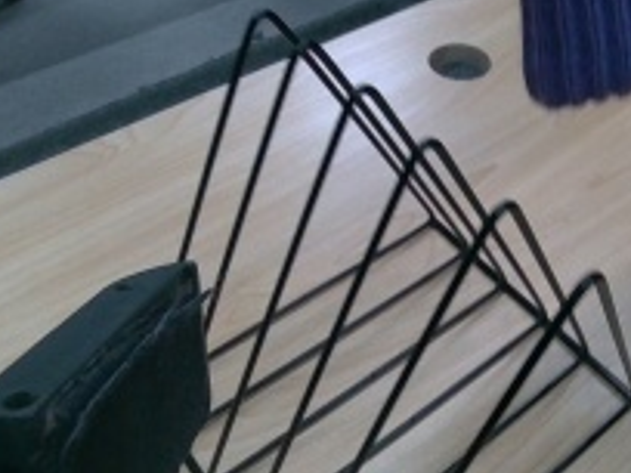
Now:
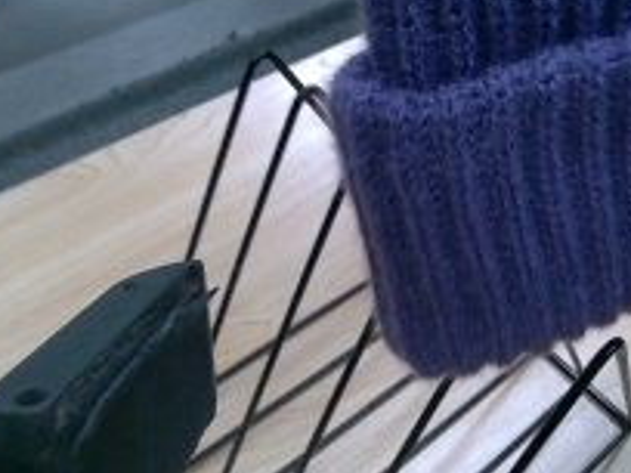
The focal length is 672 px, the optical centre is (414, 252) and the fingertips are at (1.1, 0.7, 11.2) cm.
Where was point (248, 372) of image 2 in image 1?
[239, 350]
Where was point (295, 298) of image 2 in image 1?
[279, 284]
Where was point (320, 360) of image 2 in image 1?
[306, 342]
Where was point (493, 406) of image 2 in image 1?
[495, 378]
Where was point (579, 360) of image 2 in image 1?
[584, 336]
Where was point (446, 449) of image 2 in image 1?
[448, 418]
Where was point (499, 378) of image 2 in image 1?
[501, 351]
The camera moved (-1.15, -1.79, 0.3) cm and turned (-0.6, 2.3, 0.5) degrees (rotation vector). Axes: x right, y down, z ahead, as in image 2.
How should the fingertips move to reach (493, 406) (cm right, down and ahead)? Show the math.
Same point in image 1: (495, 378)
Lens distortion: small
With the camera's turn undone = (495, 378) rotated by (0.6, -2.3, -0.5) degrees = (469, 370)
Disparity in y = 370 - 406 = -36 px
Pixels from centre = 370 - 252 = 118 px
Depth = (focal length × move down - pixels from centre × move ahead) / disparity = (672 × (-1.79) - 118 × 0.3) / (-36) = (-1202.88 - 35.4) / (-36) = -1238.28 / (-36) = 34.4 cm
Right of the camera = (x - centre x) × depth / focal length = (493 - 414) × 34.4 / 672 = 4.0 cm
Down from the camera = (y - centre y) × depth / focal length = (406 - 252) × 34.4 / 672 = 7.9 cm
From the fingertips = (right, down, depth) - fingertips = (4.0, 7.9, 34.4) - (1.1, 0.7, 11.2) = (2.9, 7.2, 23.2) cm
If I closed now, would that point be between the fingertips? no
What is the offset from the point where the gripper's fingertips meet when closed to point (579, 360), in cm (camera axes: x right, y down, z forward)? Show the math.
Same point in image 1: (584, 336)
Lens distortion: small
With the camera's turn undone = (584, 336) rotated by (0.6, -2.3, -0.5) degrees = (556, 327)
Disparity in y = 327 - 360 = -33 px
Pixels from centre = 327 - 252 = 75 px
Depth = (focal length × move down - pixels from centre × move ahead) / disparity = (672 × (-1.79) - 75 × 0.3) / (-33) = (-1202.88 - 22.5) / (-33) = -1225.38 / (-33) = 37.1 cm
Right of the camera = (x - centre x) × depth / focal length = (579 - 414) × 37.1 / 672 = 9.1 cm
Down from the camera = (y - centre y) × depth / focal length = (360 - 252) × 37.1 / 672 = 6.0 cm
From the fingertips = (right, down, depth) - fingertips = (9.1, 6.0, 37.1) - (1.1, 0.7, 11.2) = (8.0, 5.3, 25.9) cm
If I closed now, would that point be between the fingertips? no
